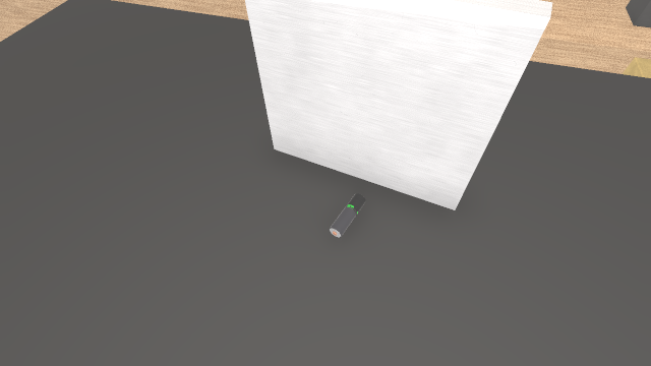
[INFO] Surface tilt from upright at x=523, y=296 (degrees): 90
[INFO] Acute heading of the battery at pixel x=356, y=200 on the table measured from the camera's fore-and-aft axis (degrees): 35
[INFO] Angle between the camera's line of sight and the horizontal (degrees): 52
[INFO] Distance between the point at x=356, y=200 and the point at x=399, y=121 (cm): 9
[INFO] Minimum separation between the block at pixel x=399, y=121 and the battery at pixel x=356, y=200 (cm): 3
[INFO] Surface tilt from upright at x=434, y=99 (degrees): 0
